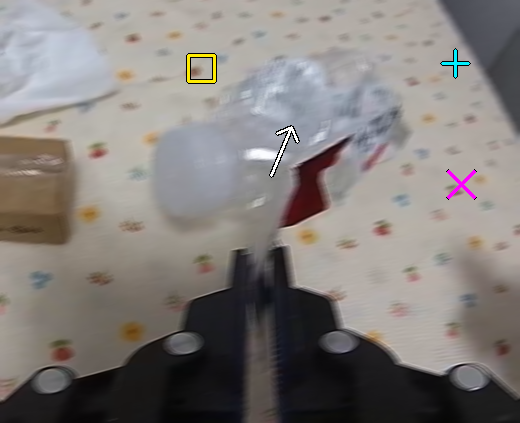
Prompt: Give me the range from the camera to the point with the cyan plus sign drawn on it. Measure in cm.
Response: approximately 29.6 centimetres

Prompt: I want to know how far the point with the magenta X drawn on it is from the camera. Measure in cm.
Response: approximately 21.5 centimetres

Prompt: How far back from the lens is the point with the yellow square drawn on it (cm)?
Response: approximately 22.1 centimetres

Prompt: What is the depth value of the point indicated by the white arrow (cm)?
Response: approximately 15.2 centimetres

